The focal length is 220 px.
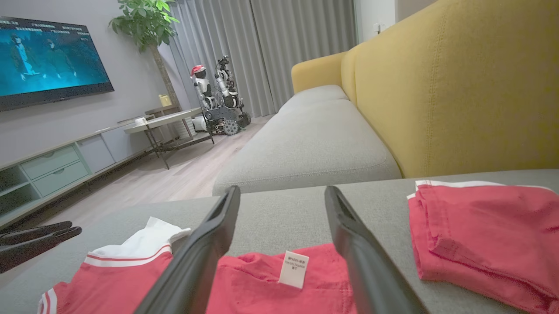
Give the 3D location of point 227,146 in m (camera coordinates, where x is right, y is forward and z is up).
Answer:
(-0.582, 2.399, 0.307)

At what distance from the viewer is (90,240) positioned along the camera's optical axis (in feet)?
1.459

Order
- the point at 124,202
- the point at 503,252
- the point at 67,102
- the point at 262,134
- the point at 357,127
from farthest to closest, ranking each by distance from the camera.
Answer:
the point at 67,102 → the point at 124,202 → the point at 262,134 → the point at 357,127 → the point at 503,252

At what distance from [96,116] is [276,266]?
114.68 inches

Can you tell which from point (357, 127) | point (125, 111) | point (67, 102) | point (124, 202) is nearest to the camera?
point (357, 127)

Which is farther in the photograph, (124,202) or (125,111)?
(125,111)

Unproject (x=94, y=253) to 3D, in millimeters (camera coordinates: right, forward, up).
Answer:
(-306, 345, -130)

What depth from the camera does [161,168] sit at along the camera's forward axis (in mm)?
2148

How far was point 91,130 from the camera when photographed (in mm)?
2197

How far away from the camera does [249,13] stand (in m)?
3.162

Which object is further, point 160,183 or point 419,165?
point 160,183

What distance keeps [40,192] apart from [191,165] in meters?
1.127

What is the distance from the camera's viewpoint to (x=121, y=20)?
257.3cm

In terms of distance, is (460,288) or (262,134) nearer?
(460,288)

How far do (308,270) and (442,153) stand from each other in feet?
1.384

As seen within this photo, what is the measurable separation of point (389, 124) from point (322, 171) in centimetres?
27.8

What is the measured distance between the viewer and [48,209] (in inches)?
72.61

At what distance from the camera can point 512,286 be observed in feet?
0.534

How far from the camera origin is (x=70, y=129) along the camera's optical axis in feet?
6.569

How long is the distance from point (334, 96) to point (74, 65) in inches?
100.17

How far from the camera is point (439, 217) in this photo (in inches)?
8.84

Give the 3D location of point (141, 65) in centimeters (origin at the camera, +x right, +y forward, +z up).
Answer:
(-190.6, 291.5, 150.7)

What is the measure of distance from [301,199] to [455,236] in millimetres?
234
